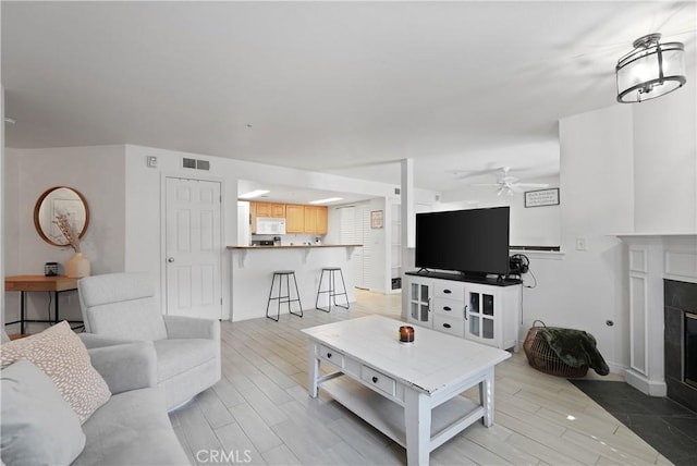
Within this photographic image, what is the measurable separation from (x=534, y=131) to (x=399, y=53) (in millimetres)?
2314

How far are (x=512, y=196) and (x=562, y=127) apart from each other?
13.3 ft

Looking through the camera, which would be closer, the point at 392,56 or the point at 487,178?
the point at 392,56

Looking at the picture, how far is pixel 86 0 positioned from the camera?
1567 mm

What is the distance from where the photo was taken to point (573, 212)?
3059mm

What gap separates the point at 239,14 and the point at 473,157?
3891 millimetres

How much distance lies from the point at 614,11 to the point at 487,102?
1148 millimetres

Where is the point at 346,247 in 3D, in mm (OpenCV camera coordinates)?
(-30, 272, 5844)

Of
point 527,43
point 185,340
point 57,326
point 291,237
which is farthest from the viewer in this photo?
point 291,237

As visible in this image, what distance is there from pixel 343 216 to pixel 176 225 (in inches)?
172

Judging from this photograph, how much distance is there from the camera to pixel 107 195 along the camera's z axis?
3.96 m

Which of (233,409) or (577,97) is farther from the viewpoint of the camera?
(577,97)

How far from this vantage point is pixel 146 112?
2977 mm

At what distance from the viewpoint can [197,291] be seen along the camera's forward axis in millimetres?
4449

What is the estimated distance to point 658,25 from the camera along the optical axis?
5.82 feet

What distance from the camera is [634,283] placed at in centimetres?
259

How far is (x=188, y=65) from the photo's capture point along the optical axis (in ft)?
7.15

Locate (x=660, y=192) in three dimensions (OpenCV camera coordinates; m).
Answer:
(2.51, -0.33, 2.54)

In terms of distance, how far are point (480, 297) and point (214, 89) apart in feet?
10.6

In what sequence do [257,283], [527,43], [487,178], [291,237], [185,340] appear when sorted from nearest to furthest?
1. [527,43]
2. [185,340]
3. [257,283]
4. [487,178]
5. [291,237]

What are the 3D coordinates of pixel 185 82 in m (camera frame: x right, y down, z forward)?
(-1.24, -1.15, 2.40)

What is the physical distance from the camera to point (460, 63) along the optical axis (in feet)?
7.08

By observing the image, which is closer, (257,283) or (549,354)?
(549,354)
